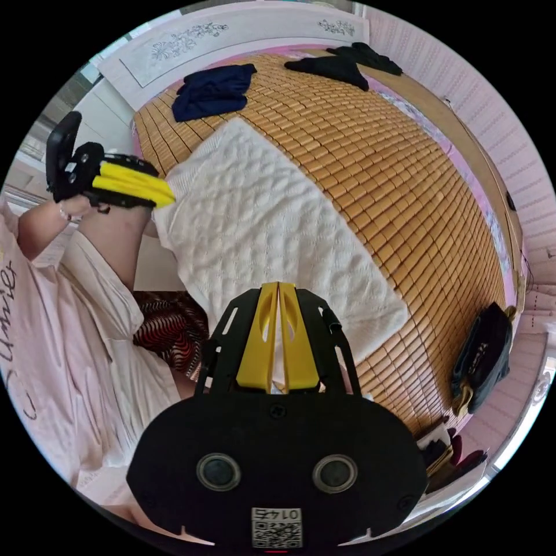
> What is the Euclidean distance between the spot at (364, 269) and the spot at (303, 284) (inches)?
The distance is about 4.1 in.
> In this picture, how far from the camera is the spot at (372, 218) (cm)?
I'd estimate 25.5 cm.
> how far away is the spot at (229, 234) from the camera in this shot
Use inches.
Estimated at 9.6 in.
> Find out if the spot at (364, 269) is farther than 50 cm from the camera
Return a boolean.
False
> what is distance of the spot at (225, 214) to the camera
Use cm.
Its depth is about 24.4 cm.
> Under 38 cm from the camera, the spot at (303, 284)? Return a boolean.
True
